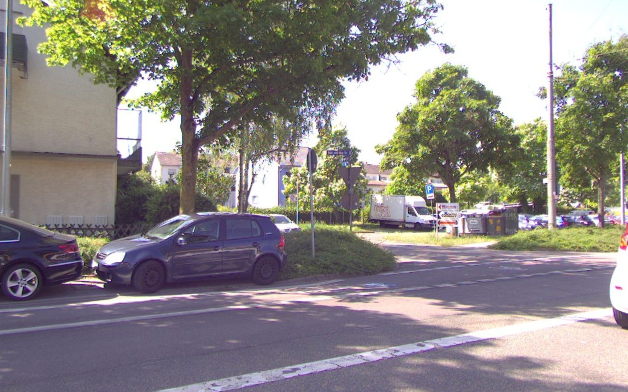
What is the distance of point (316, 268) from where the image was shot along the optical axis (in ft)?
38.6

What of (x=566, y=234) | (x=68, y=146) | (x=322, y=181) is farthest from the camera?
(x=322, y=181)

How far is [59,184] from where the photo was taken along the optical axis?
54.9 feet

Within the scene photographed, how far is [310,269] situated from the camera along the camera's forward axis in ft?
38.3

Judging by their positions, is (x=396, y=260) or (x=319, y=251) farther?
(x=396, y=260)

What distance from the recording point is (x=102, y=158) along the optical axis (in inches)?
685

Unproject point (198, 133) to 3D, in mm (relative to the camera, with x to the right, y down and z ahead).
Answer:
(-3141, -1623, 12984)

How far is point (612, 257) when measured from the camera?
6.39 meters

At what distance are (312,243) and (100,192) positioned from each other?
29.7ft

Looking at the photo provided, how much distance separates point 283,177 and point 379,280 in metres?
38.4

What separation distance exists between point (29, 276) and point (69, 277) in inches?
67.9

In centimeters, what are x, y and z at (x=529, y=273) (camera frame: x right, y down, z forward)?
(478, 168, 1163)

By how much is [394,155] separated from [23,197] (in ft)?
61.4

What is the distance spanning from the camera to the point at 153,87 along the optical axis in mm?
15321

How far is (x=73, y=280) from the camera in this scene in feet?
30.7

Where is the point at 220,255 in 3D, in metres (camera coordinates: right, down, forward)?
(-1.92, 1.18, 9.84)

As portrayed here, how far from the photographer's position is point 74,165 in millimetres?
16967

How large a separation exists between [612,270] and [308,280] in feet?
18.6

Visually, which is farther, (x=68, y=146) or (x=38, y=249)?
(x=68, y=146)

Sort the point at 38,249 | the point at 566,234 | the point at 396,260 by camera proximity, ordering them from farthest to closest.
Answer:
the point at 566,234 → the point at 396,260 → the point at 38,249

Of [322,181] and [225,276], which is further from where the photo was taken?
[322,181]

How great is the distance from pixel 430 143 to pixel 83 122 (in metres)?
18.8

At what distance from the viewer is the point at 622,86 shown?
25.4 metres
